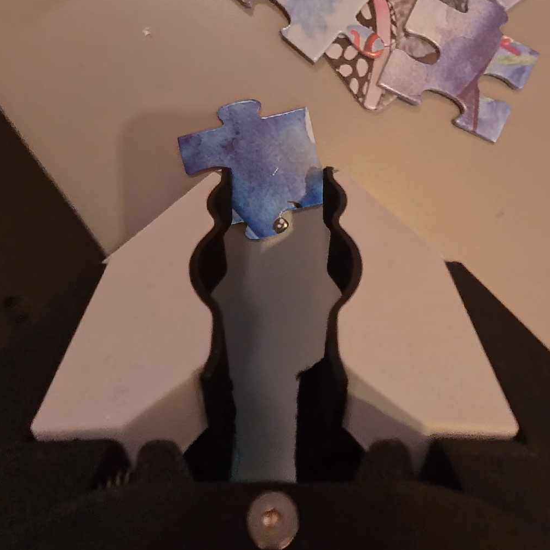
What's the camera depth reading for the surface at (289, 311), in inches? 6.3 in
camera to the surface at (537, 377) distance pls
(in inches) 2.9 in
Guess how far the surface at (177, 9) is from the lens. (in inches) 5.6 in
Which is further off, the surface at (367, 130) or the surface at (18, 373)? the surface at (367, 130)
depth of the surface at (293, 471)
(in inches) 6.7 in
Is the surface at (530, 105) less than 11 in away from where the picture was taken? yep
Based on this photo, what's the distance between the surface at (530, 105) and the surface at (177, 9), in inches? 5.0 in
